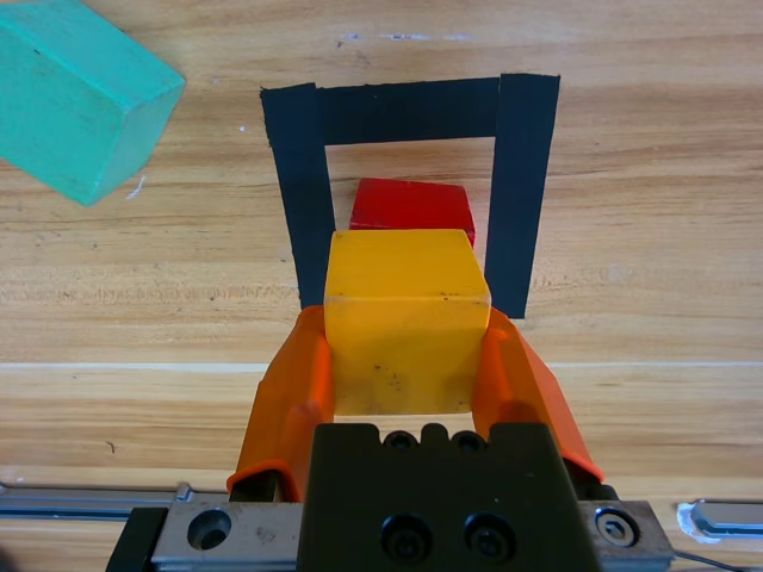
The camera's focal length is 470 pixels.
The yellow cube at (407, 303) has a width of 4.1 cm.
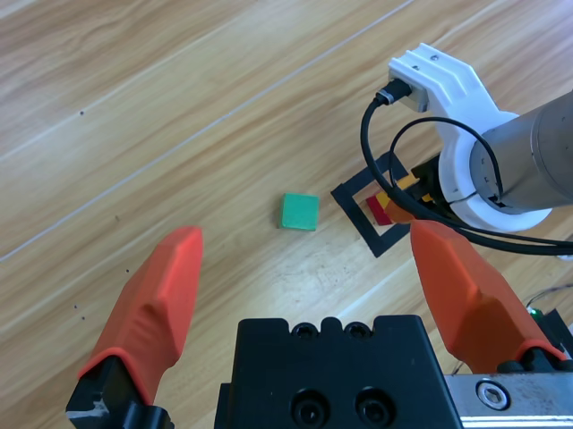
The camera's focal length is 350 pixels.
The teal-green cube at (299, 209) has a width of 4.2 cm.
